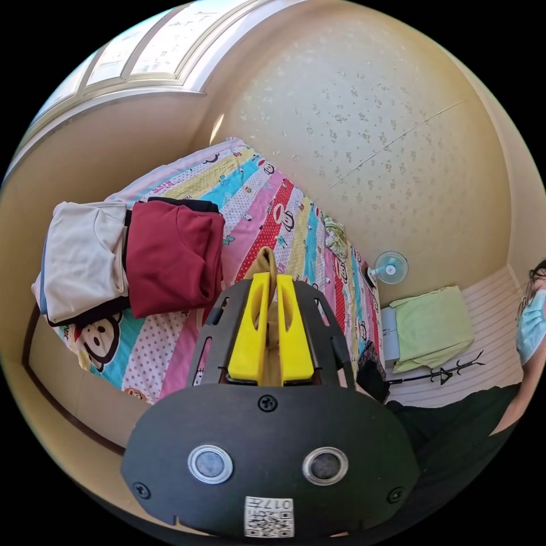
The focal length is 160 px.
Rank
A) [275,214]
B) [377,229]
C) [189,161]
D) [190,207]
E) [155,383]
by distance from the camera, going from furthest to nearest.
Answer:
[377,229], [275,214], [189,161], [190,207], [155,383]

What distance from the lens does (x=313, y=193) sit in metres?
1.321

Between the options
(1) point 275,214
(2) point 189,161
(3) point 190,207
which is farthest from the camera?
(1) point 275,214

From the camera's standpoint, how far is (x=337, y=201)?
1315mm

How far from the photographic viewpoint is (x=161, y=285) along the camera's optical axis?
310 millimetres

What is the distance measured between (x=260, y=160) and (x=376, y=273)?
155.6 cm

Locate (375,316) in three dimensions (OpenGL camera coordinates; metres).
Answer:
(0.969, -0.361, -1.350)

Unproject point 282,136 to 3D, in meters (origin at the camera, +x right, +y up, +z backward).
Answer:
(0.068, 1.159, -1.003)

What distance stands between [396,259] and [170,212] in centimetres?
174.2

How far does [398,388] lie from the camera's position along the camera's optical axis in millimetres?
1579

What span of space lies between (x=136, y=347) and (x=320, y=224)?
4.623 ft

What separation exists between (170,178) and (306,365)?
823 millimetres

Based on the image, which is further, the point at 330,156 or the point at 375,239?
the point at 375,239

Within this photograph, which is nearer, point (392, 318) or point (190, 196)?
point (190, 196)

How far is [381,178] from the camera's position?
40.24 inches

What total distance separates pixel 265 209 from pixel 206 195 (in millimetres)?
367

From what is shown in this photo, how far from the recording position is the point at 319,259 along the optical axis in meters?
1.095

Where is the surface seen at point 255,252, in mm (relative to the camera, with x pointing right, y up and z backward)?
(-90, 123, -729)

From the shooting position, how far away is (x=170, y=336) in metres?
0.408

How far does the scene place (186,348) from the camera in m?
0.423

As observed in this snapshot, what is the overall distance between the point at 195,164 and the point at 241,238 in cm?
50.3

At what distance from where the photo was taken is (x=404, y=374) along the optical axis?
1.603m

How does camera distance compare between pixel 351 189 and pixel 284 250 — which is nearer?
pixel 284 250
